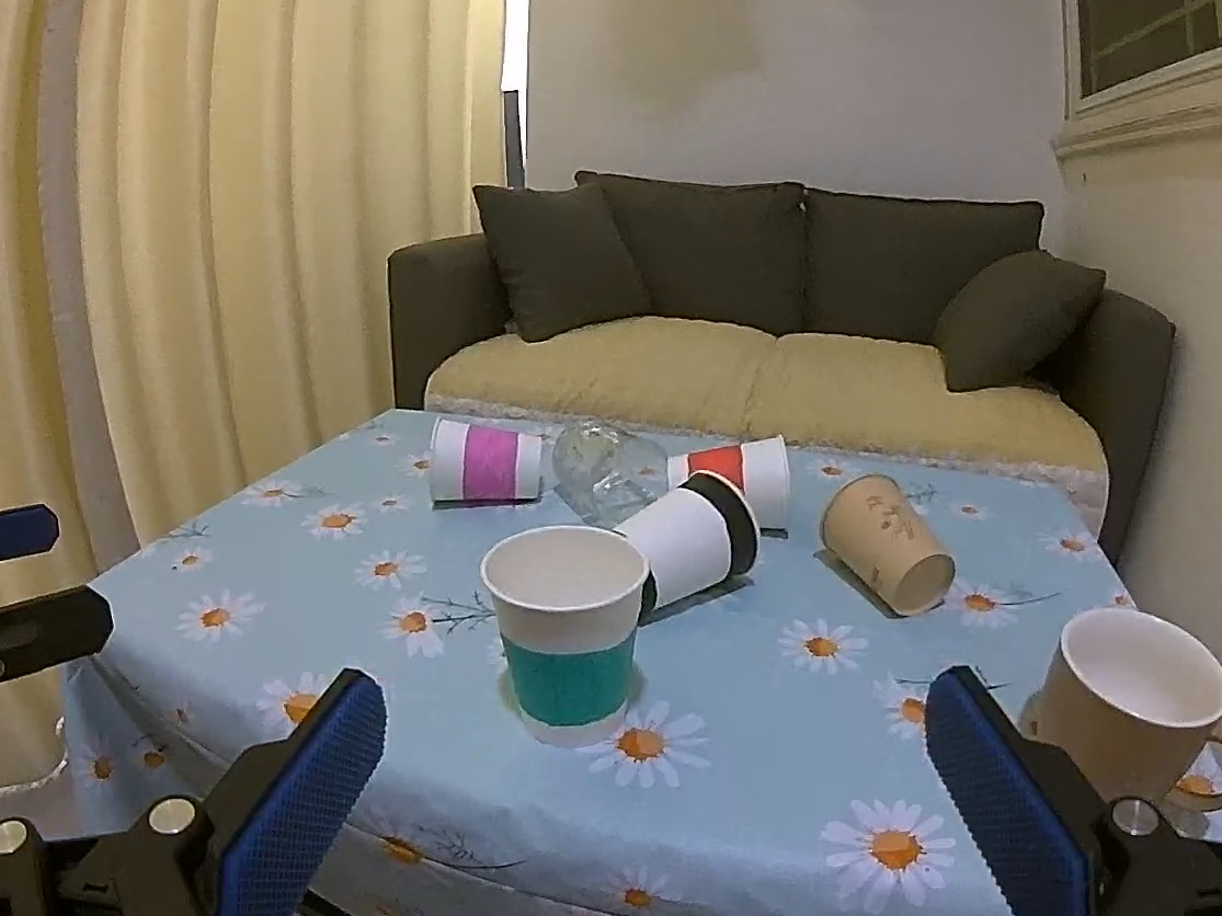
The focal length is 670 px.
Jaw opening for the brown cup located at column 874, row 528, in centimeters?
5.7cm

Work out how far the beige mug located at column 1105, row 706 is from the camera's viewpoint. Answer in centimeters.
23.2cm

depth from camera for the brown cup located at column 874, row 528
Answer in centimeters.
42.4cm

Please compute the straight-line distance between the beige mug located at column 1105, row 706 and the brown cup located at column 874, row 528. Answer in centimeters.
21.0cm

